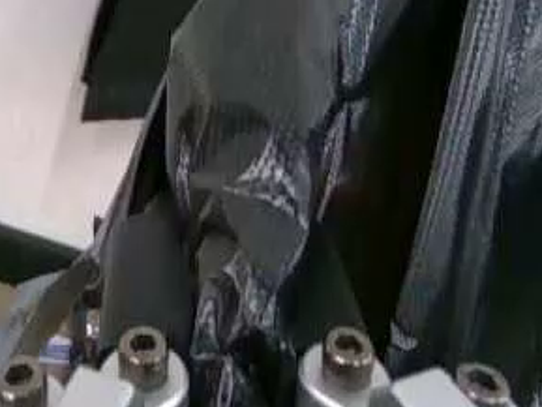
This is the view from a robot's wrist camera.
> Need to know the nearer one: the surface at x=179, y=158 or the surface at x=417, y=53. Format: JSON
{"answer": "surface at x=179, y=158"}
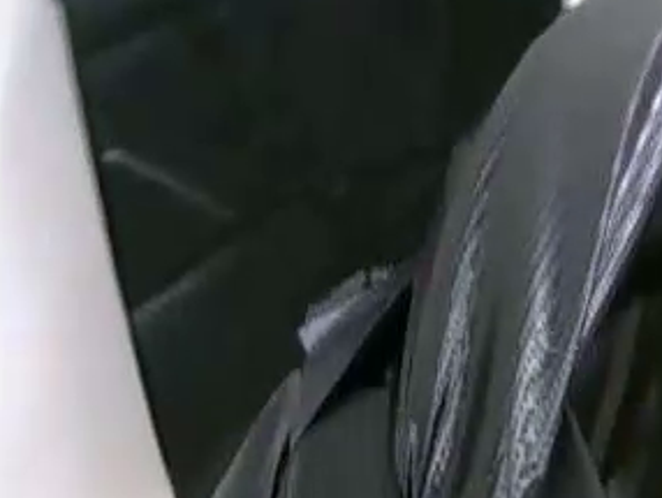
> Need to know the nearer one: the surface at x=565, y=295 or the surface at x=31, y=420. Format: JSON
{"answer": "surface at x=565, y=295"}
